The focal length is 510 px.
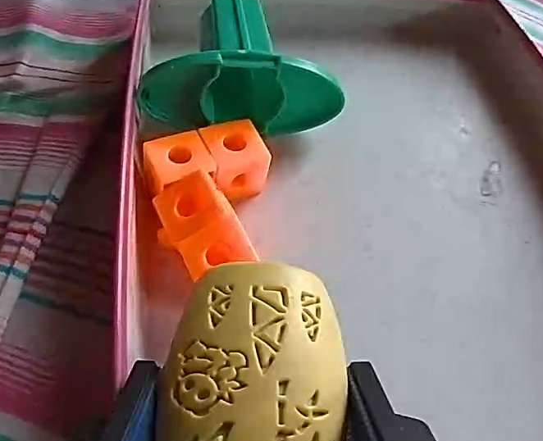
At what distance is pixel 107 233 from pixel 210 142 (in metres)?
0.05

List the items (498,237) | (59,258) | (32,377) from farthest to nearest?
(498,237) > (59,258) > (32,377)

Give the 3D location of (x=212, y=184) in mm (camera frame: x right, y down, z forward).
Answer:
(-18, -11, 156)

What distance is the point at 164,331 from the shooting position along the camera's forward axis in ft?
0.49

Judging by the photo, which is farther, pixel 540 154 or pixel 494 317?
pixel 540 154

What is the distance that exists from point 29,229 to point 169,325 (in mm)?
59

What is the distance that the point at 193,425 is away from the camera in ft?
0.30

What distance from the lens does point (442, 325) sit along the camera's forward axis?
16.0cm

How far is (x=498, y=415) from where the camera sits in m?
0.14

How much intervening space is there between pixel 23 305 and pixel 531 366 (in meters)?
0.17

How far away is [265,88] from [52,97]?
3.92 inches

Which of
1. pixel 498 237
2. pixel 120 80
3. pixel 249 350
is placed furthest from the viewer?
pixel 120 80

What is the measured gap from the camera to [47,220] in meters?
0.16

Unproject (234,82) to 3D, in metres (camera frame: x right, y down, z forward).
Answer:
(-0.013, -0.050, 0.177)

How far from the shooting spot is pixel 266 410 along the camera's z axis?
9.4 cm

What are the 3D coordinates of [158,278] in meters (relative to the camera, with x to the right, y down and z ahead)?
(-0.036, 0.018, 0.158)

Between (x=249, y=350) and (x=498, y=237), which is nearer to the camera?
(x=249, y=350)

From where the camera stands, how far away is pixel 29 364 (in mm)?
140

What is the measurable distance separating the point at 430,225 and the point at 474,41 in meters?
0.13

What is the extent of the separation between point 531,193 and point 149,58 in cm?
17.7

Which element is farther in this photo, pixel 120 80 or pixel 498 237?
pixel 120 80

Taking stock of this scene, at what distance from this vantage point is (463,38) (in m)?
0.25

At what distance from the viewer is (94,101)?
20.2 cm
